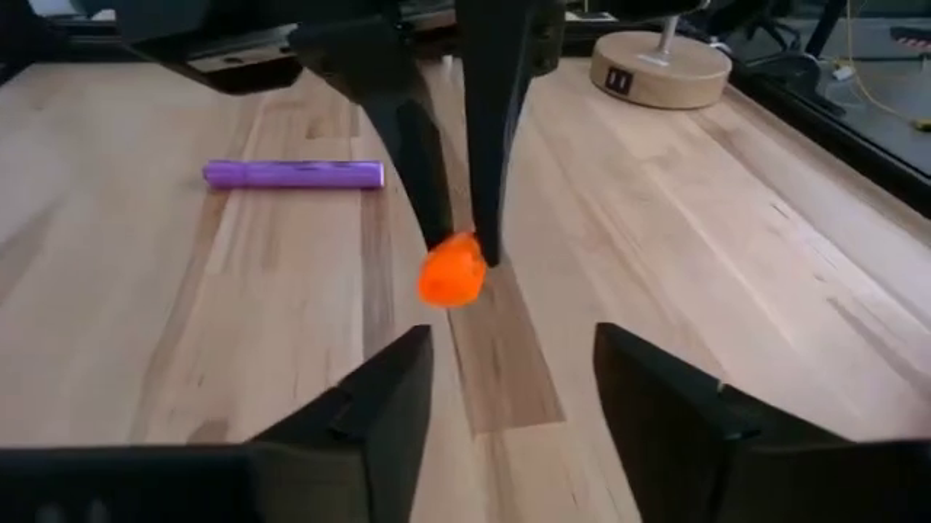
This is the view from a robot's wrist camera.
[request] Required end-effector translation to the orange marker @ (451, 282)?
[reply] I'd say 1.6 cm to the left, 1.3 cm up and 0.4 cm forward.
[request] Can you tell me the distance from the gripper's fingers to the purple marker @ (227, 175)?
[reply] roughly 28.6 cm
